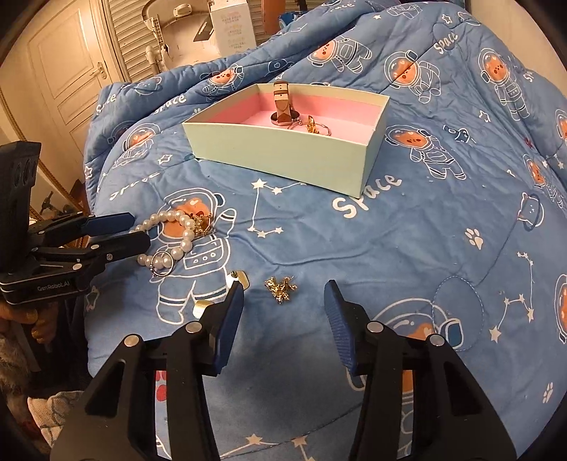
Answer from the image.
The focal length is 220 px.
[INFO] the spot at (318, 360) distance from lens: 4.0 in.
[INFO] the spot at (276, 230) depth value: 6.2 in.
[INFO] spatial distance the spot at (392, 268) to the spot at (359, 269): 0.9 in.
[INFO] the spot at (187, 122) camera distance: 8.3 in.
